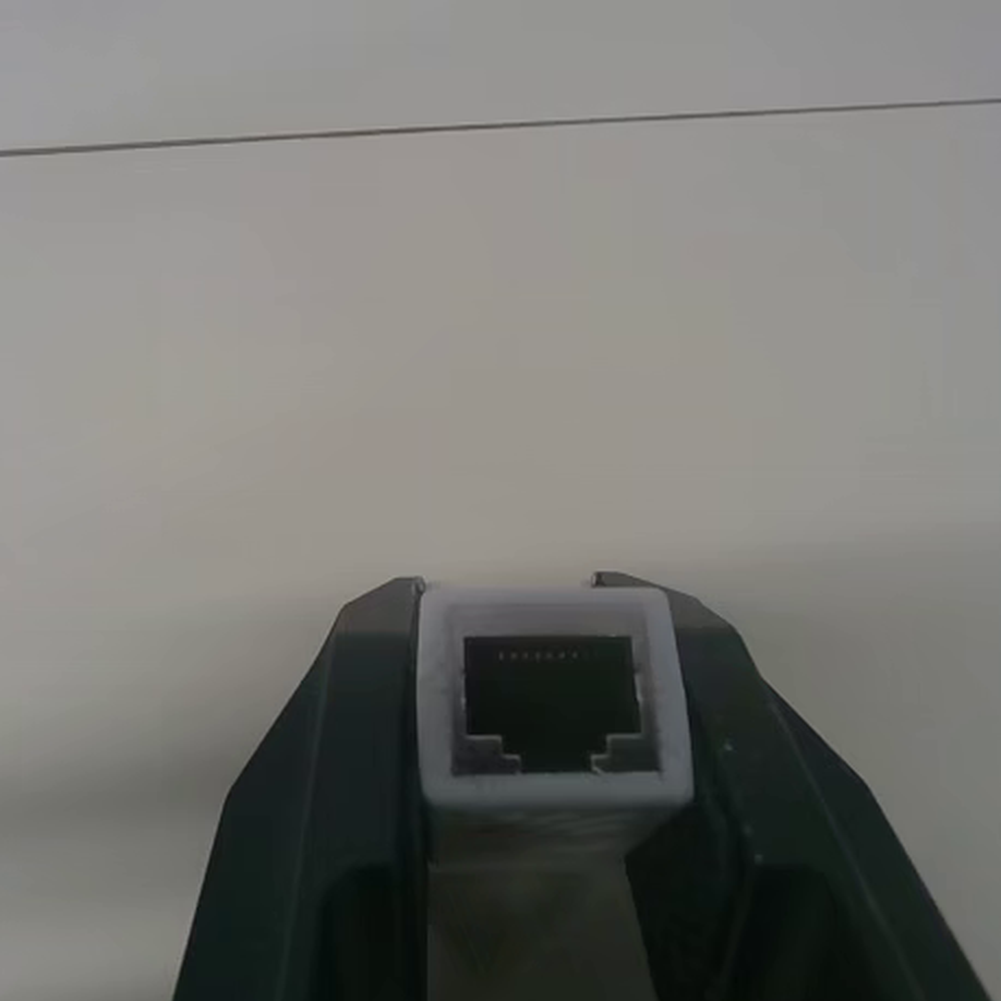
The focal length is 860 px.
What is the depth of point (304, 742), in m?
0.067
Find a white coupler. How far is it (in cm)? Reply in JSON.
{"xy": [555, 716], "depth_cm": 6.8}
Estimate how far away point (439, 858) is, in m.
0.079
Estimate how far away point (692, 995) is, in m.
0.065
